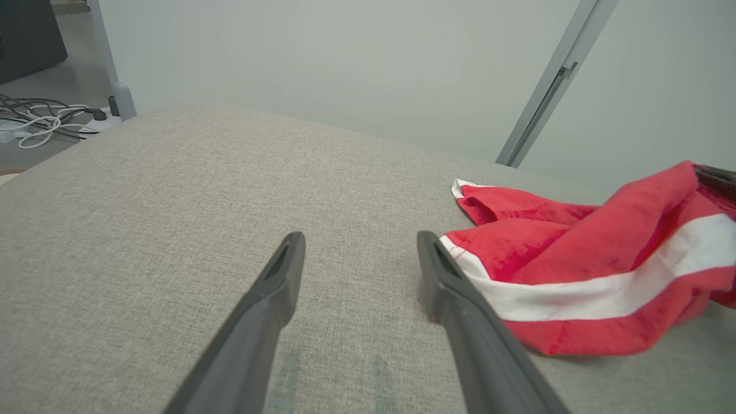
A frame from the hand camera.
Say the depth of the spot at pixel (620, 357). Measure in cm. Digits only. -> 17.7
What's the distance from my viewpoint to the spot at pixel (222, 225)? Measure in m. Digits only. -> 0.208
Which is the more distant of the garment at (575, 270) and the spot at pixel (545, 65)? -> spot at pixel (545, 65)
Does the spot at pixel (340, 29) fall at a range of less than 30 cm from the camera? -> nope
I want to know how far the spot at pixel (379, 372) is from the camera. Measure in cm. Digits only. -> 14.7
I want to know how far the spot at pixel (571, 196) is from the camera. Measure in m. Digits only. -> 0.358
